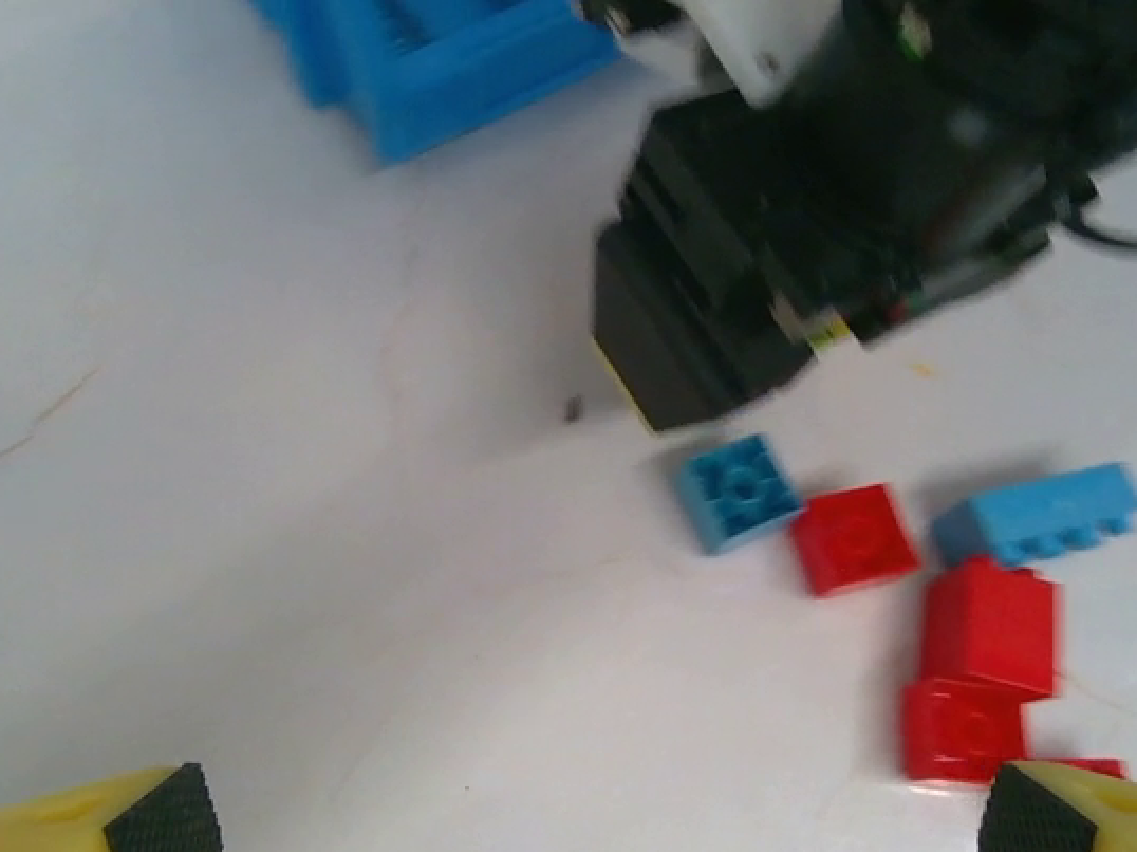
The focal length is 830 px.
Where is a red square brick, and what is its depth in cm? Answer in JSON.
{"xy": [854, 538], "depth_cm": 28.1}
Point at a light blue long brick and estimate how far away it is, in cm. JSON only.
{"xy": [1038, 514], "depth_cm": 28.2}
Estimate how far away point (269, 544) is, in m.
0.279
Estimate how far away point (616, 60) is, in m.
0.380
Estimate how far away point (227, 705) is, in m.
0.259
